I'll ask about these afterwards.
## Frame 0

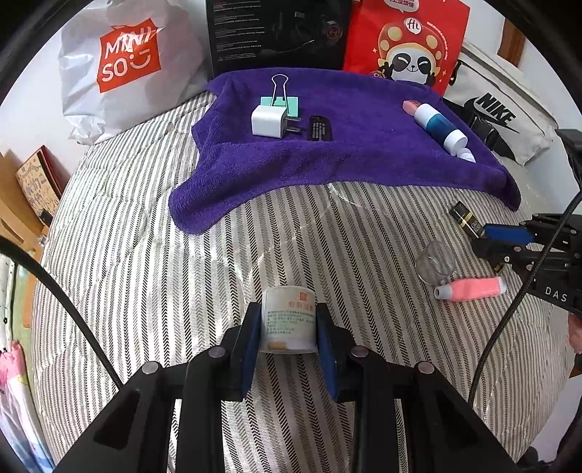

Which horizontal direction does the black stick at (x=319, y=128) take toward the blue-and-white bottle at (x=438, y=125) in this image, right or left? Right
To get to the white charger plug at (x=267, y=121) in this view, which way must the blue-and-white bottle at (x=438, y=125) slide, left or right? Left
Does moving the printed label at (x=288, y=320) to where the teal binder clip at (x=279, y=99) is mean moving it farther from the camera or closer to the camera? Farther
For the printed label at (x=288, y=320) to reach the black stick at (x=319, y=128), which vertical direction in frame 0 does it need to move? Up
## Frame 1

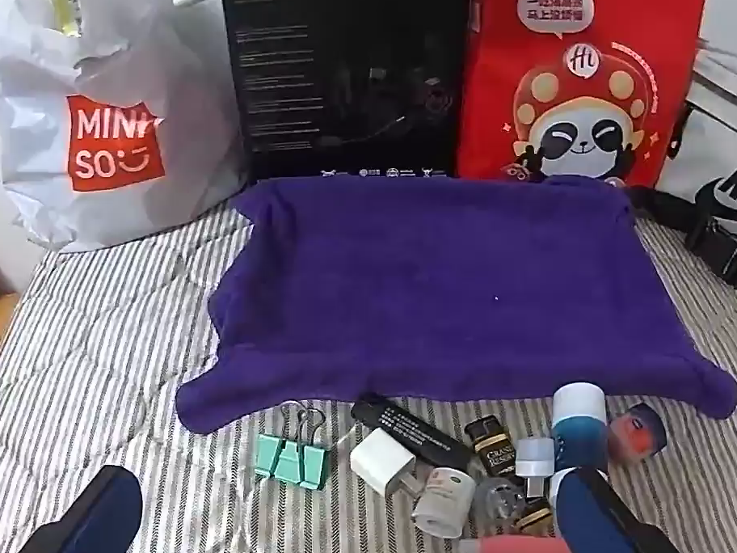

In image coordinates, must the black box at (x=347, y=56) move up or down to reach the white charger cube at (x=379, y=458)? Down
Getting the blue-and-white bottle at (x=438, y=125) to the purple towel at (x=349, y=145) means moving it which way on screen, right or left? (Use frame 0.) Left
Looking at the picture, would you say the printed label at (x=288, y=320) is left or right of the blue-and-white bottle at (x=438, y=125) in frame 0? Left
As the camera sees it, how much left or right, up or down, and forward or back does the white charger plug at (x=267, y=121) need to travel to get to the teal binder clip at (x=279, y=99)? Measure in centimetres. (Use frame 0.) Right by 0.9 cm, up by 4.9 cm, forward by 2.7 cm
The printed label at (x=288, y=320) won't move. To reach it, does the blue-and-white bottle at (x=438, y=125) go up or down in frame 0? Down
